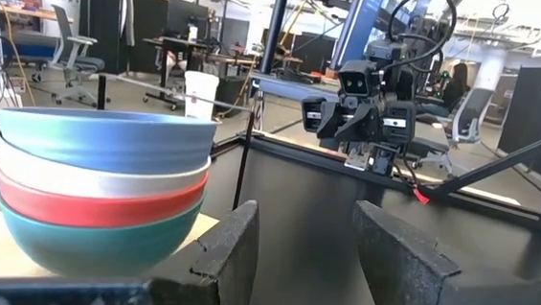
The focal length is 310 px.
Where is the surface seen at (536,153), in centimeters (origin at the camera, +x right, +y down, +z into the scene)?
(54.2, 0.3, 60.9)

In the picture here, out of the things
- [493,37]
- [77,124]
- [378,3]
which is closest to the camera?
[77,124]

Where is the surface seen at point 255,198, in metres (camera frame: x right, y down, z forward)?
(-0.026, 0.079, 0.541)

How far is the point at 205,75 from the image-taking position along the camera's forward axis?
168.72 inches

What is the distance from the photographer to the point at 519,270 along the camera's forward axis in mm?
456

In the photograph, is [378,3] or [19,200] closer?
[19,200]

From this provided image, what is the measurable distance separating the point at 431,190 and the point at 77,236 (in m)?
0.698

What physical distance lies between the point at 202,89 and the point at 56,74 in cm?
207.1

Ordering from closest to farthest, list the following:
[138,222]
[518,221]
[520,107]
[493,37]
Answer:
[138,222], [518,221], [520,107], [493,37]

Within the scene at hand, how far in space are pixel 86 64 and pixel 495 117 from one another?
6.058 m

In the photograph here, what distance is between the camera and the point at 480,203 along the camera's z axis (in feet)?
2.177

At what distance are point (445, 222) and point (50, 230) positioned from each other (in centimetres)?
61.7

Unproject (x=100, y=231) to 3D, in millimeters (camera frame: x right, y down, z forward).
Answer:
(-108, 50, 197)

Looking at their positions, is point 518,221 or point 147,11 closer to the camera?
point 518,221

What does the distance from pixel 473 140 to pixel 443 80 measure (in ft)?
3.438

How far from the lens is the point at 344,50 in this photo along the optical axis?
0.968 m

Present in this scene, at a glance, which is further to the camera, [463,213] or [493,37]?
[493,37]

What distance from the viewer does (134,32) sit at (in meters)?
5.248

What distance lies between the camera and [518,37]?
15.212 ft

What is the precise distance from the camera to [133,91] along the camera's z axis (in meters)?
5.176

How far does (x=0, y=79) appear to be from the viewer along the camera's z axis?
2868 mm

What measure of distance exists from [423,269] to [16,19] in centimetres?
498.9

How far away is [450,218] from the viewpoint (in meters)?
0.599
